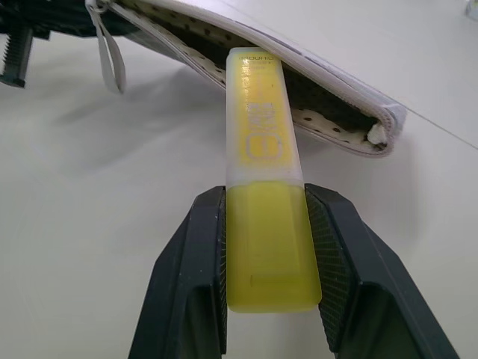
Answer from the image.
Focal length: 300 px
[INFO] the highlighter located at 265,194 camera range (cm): 8.8
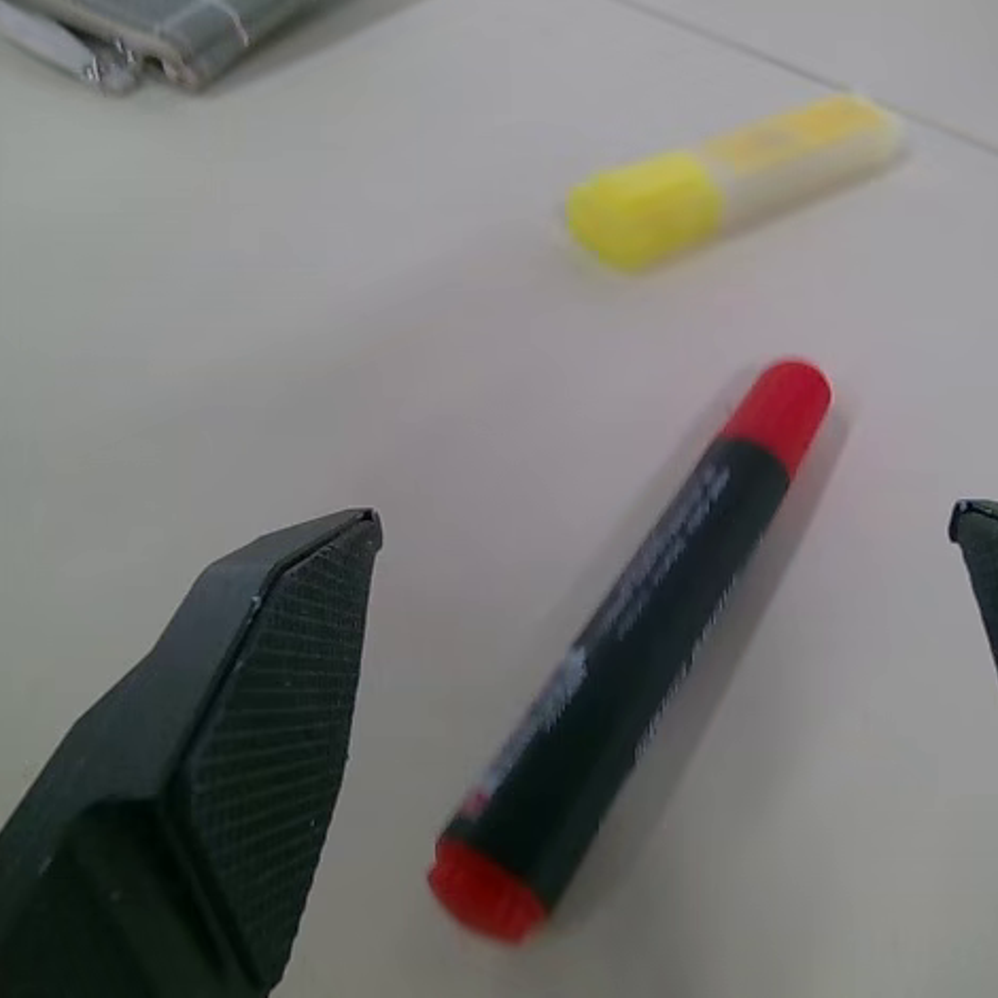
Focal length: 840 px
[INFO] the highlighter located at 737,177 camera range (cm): 22.4
